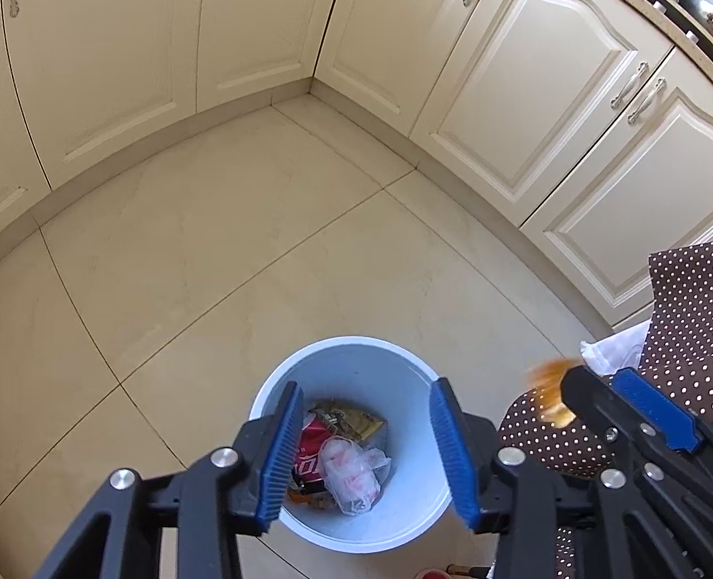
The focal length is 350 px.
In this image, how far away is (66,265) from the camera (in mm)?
587

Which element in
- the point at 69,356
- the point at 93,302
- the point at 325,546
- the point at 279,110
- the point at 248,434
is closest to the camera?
the point at 248,434

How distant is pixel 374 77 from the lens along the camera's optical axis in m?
0.900

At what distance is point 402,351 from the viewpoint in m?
0.414

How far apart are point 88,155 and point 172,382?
0.557 m

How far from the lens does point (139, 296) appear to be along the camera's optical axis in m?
0.612

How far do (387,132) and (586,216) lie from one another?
63.0cm

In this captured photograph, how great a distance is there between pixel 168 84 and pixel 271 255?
1.643ft

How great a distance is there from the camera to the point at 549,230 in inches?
32.79

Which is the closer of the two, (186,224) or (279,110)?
(186,224)

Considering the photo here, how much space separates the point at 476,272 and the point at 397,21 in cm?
71.9

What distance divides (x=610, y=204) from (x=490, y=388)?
0.529 metres

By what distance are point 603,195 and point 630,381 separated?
0.753 m

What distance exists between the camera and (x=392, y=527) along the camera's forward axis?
343 mm

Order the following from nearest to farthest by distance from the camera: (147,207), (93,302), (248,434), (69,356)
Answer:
1. (248,434)
2. (69,356)
3. (93,302)
4. (147,207)

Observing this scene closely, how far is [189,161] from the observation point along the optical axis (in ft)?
2.665

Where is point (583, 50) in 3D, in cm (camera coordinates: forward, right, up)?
(50.3, 47.4, 51.6)

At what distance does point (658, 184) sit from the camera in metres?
0.547

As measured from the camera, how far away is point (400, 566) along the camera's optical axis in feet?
1.616

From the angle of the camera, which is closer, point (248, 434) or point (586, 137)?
point (248, 434)

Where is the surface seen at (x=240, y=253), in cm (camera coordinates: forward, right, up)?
(72.4, -24.7, 7.8)

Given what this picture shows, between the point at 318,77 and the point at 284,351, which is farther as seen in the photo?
the point at 318,77

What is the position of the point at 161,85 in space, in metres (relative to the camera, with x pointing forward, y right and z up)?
(0.633, -0.458, 0.480)
